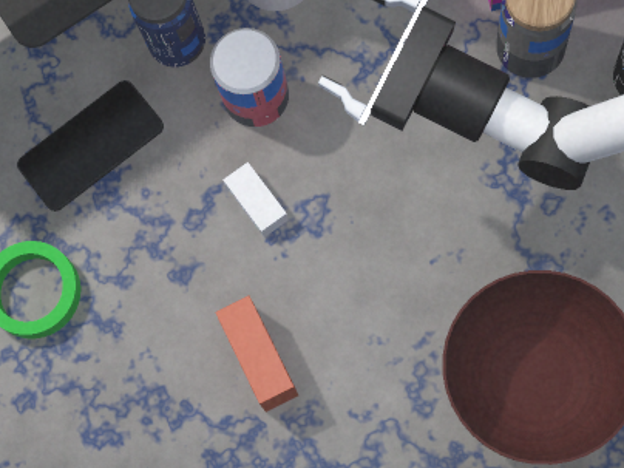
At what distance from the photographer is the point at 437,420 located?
144.1 cm

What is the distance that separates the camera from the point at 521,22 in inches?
55.33

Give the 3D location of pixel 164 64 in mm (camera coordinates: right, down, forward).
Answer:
(-166, -191, 1559)

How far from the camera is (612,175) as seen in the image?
149.6cm

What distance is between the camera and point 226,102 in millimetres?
1495

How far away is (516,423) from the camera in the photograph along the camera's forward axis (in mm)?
1425

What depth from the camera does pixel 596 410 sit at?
140.8 centimetres

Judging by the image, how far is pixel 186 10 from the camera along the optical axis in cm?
146.2

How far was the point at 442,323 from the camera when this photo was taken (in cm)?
146.7

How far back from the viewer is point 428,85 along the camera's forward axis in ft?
4.180
